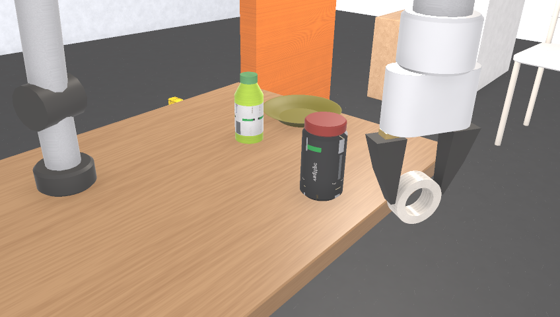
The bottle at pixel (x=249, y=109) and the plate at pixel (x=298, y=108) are 0.20 metres apart.
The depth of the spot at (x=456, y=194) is 2.03 metres.
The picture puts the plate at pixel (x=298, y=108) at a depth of 1.01 metres.
